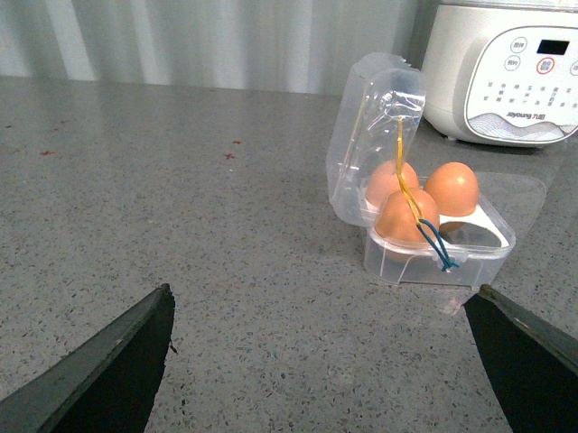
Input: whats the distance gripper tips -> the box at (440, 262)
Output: approx. 0.153 meters
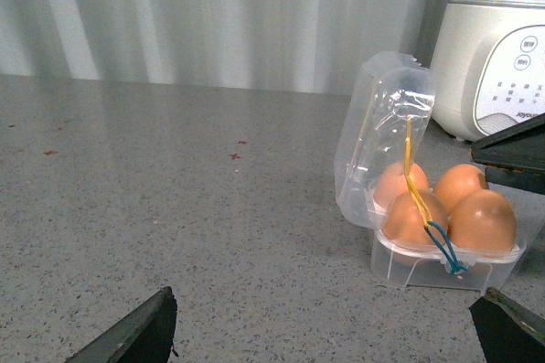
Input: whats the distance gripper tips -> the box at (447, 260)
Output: approx. 0.151 meters
